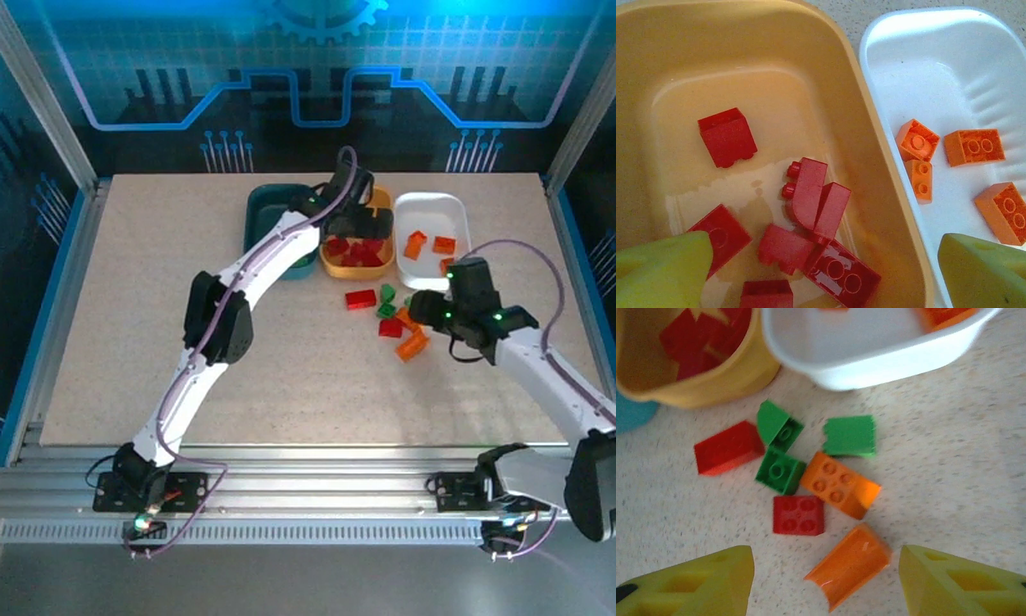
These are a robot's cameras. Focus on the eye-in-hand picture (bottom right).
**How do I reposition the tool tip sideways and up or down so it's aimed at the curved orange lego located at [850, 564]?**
Lining up the fingers on the curved orange lego located at [850, 564] means moving them 1.8 centimeters right and 7.1 centimeters down.

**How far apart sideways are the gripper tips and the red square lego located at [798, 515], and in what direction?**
The left-right offset of the red square lego located at [798, 515] with respect to the end effector is 2.0 centimeters left.

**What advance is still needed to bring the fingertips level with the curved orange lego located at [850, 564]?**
The fingertips would draw level with the curved orange lego located at [850, 564] after a forward move of 6.0 centimeters.

